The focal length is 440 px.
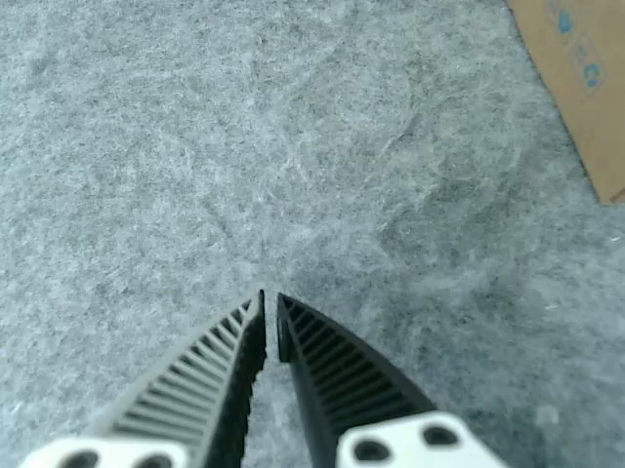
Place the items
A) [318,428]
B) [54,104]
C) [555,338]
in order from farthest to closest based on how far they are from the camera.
[54,104] → [555,338] → [318,428]

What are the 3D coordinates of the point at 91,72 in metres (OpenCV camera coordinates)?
(-0.107, -0.079, 0.214)

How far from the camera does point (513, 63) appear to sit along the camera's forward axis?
0.187m

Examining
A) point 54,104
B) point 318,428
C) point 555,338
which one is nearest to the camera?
point 318,428

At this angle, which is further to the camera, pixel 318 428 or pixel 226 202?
pixel 226 202

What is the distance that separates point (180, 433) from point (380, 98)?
0.155 metres

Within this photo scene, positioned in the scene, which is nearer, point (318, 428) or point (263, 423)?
point (318, 428)

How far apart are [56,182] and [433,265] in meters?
0.164

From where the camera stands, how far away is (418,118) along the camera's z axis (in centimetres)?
18.3

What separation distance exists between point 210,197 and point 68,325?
0.242ft

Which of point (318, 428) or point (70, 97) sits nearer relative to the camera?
point (318, 428)

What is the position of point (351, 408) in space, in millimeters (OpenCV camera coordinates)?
(8, 33, 84)

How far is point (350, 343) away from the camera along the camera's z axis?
0.100 meters

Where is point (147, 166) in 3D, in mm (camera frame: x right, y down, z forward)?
(-71, -30, 192)

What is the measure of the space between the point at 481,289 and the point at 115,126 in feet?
0.559

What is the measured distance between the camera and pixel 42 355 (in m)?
0.169

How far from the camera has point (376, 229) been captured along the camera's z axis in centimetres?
16.9

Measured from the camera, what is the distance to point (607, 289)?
152 millimetres

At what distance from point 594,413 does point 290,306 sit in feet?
0.339

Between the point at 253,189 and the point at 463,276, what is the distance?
8.9 centimetres

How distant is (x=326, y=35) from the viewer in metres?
0.205

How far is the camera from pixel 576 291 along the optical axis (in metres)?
0.153

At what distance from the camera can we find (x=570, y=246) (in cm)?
15.8
